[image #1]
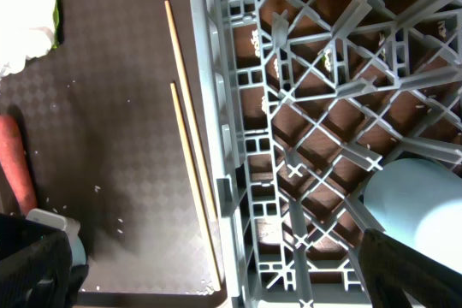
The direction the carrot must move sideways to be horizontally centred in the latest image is right.
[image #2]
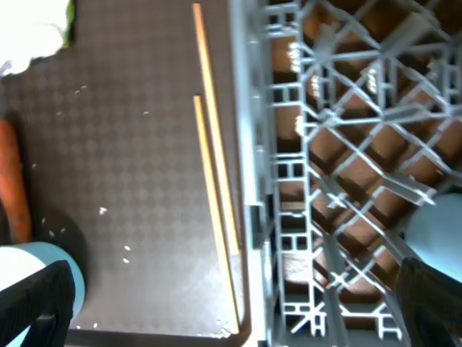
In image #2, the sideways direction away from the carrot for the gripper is right.
